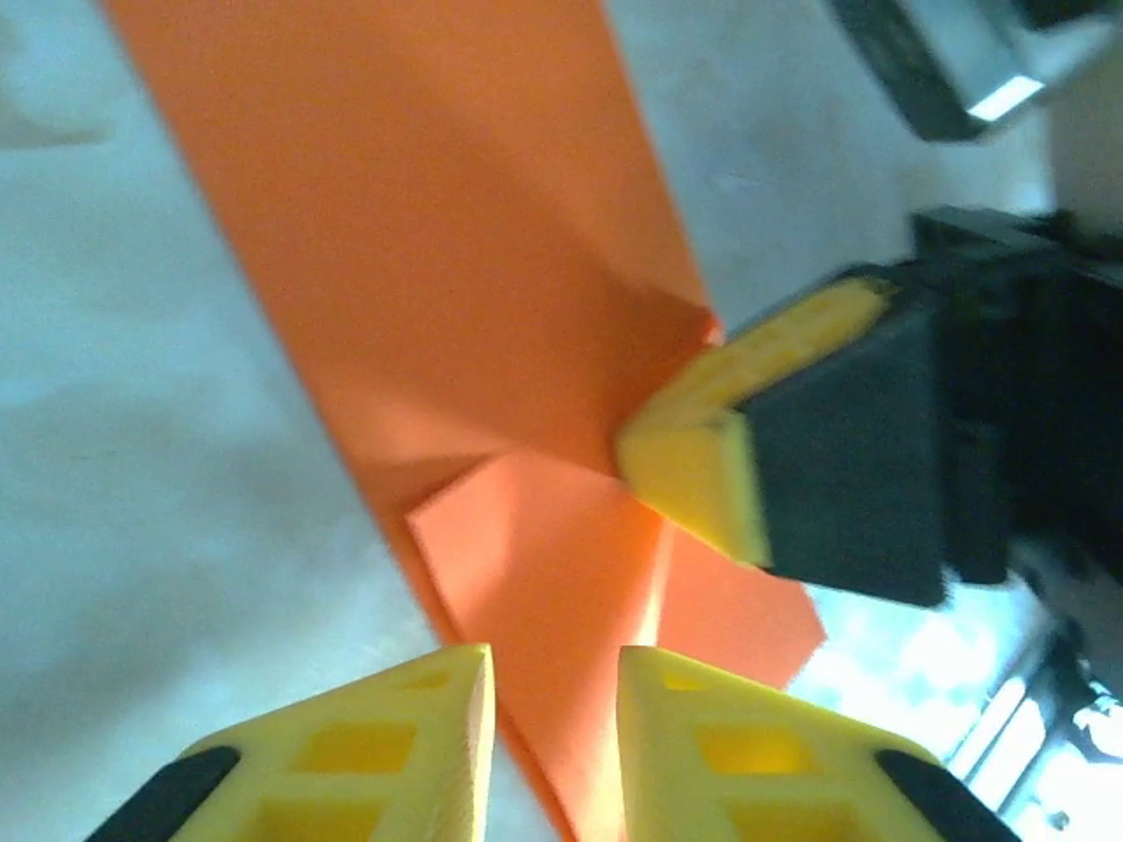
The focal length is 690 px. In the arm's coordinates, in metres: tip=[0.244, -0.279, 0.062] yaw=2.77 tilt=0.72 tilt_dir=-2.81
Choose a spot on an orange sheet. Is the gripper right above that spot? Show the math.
Orange sheet: at (427, 174)
Where the gripper would land: (411, 596)
Error right in the picture ~ 0.002 m
Error up in the picture ~ 0.083 m
Picture right, in the arm's axes = (cos(yaw), sin(yaw)) = (cos(2.77), sin(2.77)) = (-0.932, 0.363)
Picture up, in the arm's axes = (-sin(yaw), cos(yaw)) = (-0.363, -0.932)
Move = error right * picture right + error up * picture up = 0.002 * (-0.932, 0.363) + 0.083 * (-0.363, -0.932) = (-0.032, -0.077) m
New position = tip + move = (0.244, -0.279) + (-0.032, -0.077) = (0.212, -0.356) m
Distance to move = sqrt((-0.032)**2 + (-0.077)**2) = 0.083 m
Lined up (within 0.02 m)? 0.083 >= 0.02, so no
